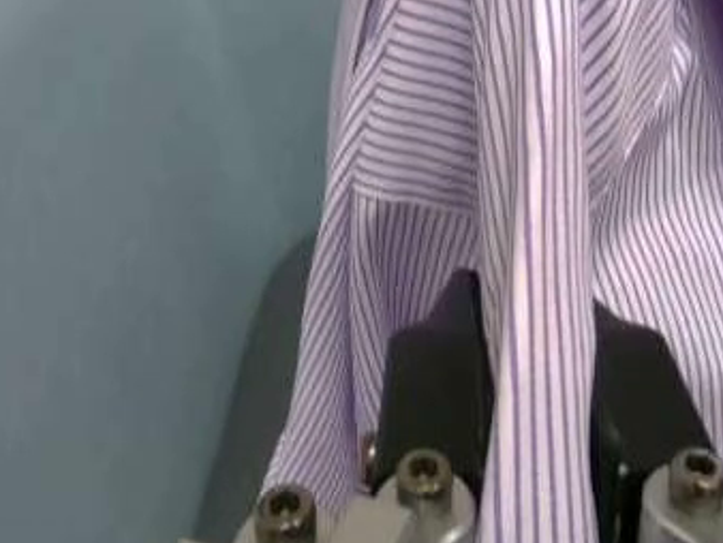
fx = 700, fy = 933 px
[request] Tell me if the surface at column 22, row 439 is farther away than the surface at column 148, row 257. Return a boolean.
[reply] false
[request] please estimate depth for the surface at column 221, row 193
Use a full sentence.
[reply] The distance from the camera to the surface at column 221, row 193 is 73.7 centimetres.
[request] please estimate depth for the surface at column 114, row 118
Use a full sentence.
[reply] Measured from the camera, the surface at column 114, row 118 is 61.3 centimetres away.
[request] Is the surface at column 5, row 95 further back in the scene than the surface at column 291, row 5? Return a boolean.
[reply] false
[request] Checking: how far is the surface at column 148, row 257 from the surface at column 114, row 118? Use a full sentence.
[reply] The surface at column 114, row 118 lies at a distance from the surface at column 148, row 257 of about 9.3 centimetres.
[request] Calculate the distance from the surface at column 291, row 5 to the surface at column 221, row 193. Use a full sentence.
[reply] The direct distance between the surface at column 291, row 5 and the surface at column 221, row 193 works out to 16.1 centimetres.
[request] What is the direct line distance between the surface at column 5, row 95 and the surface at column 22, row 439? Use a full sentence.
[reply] The surface at column 5, row 95 and the surface at column 22, row 439 sit about 18.3 centimetres from each other.
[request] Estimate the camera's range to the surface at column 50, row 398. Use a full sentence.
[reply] The surface at column 50, row 398 is at a depth of 53.9 centimetres.
